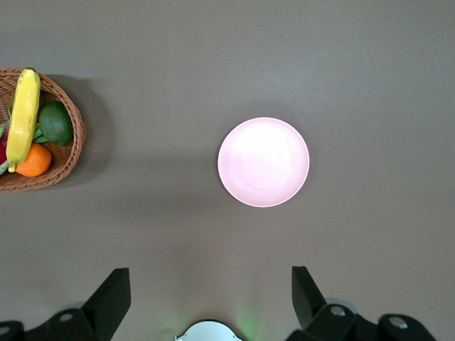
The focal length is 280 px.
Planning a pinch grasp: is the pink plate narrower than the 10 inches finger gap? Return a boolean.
True
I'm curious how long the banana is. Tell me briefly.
It's about 7.9 inches long.
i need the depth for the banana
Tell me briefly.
20.6 inches from the camera.
